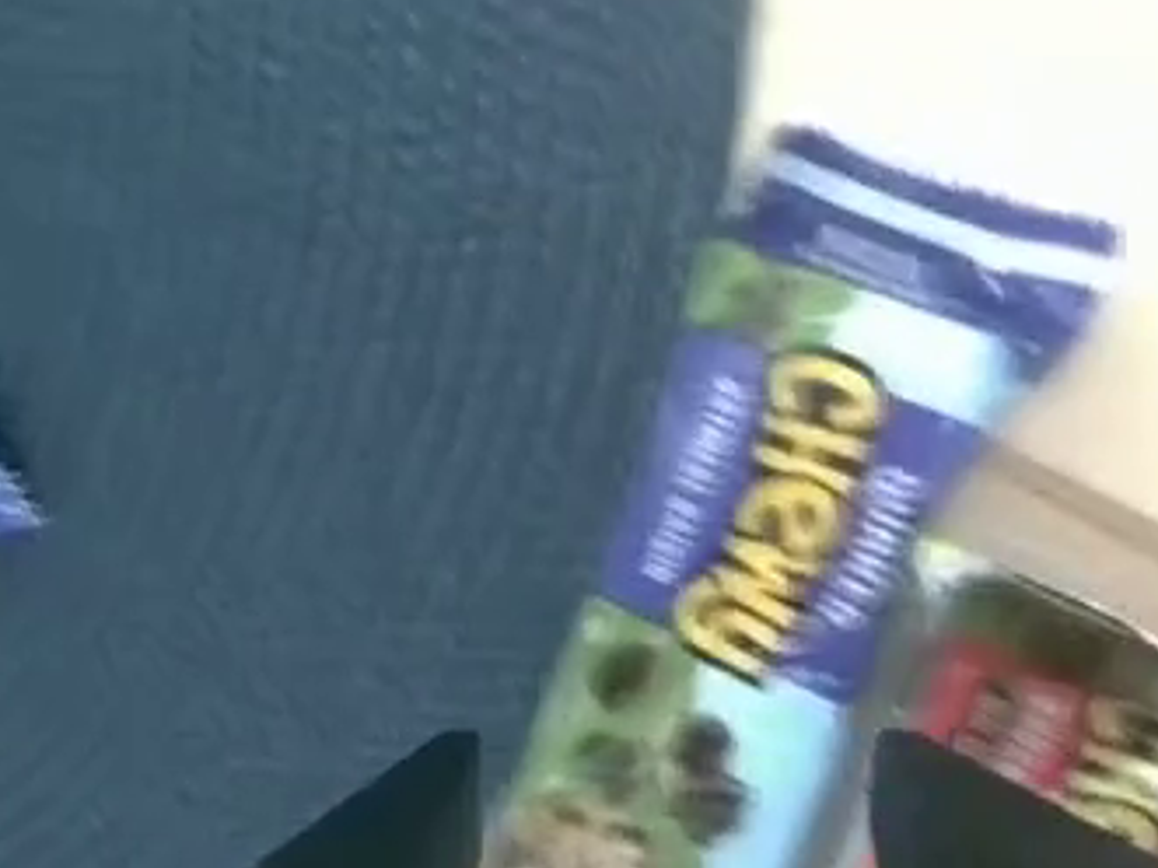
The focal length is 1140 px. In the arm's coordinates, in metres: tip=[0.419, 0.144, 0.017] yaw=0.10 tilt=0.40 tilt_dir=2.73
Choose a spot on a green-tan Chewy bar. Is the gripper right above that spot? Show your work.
Green-tan Chewy bar: pixel (760, 575)
Where the gripper would land: (719, 728)
Gap right in the image ~ 0.004 m
Gap up in the image ~ 0.017 m
Image right, in the arm's axes = (cos(yaw), sin(yaw)) = (cos(0.10), sin(0.10)) = (0.995, 0.100)
Image up, in the arm's axes = (-sin(yaw), cos(yaw)) = (-0.100, 0.995)
Move = gap right * image right + gap up * image up = 0.004 * (0.995, 0.100) + 0.017 * (-0.100, 0.995) = (0.002, 0.017) m
Target = tip + move = (0.419, 0.144) + (0.002, 0.017) = (0.421, 0.161) m
Length of the move = sqrt(0.002**2 + 0.017**2) = 0.017 m
Lined up (within 0.02 m)? 0.017 < 0.02, so yes
